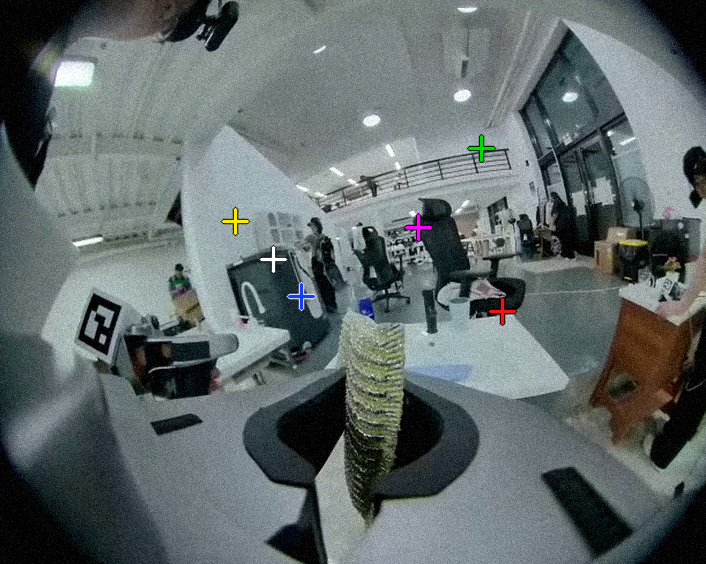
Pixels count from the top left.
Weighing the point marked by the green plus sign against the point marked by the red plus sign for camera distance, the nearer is the point marked by the red plus sign.
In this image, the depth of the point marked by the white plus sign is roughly 1.4 m.
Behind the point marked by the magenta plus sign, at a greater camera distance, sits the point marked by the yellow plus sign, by 1.2 m.
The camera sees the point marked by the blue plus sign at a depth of 1.7 m.
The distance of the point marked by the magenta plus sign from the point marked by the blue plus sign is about 1.2 m.
